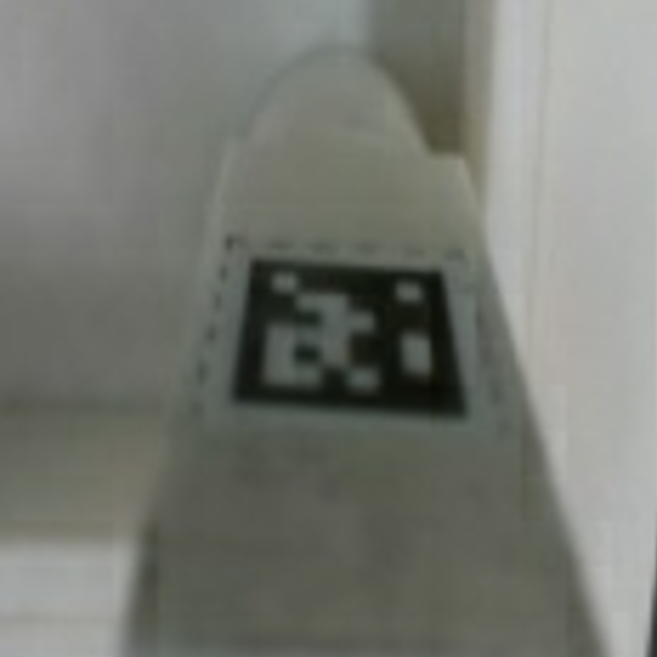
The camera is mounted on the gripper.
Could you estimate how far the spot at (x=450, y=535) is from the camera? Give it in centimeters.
6.4 cm
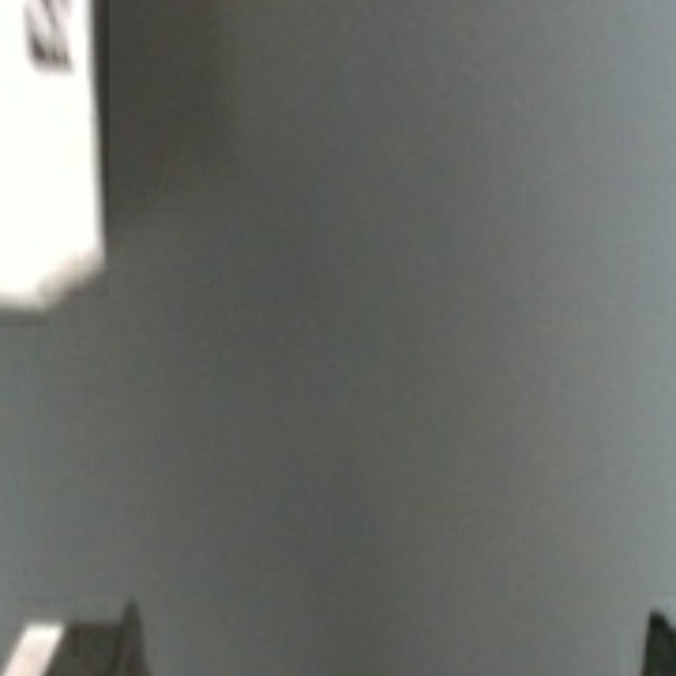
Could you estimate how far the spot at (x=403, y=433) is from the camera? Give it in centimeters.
14.9 cm
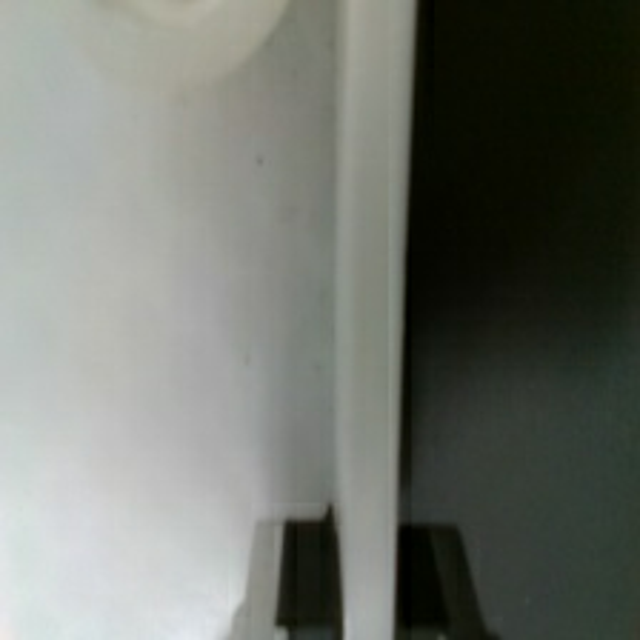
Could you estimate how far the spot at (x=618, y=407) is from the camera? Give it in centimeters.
10.6 cm
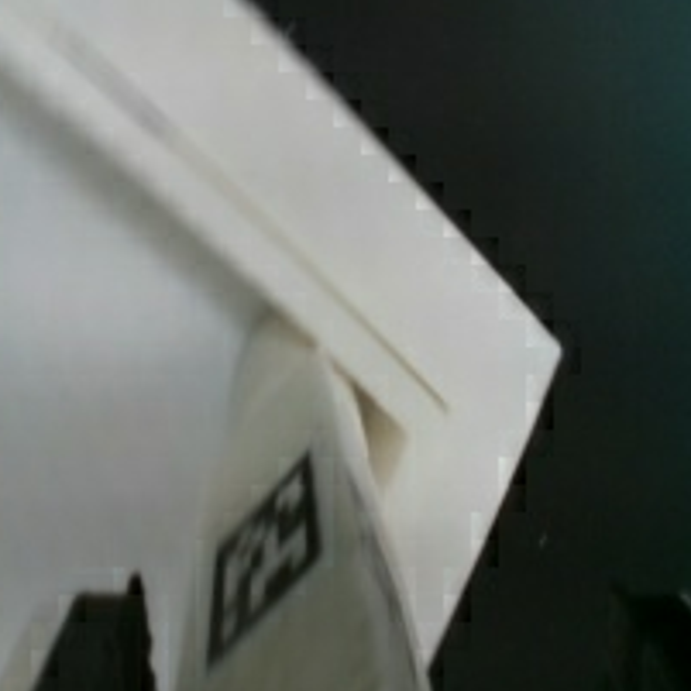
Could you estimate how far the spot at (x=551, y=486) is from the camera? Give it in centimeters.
17.2 cm
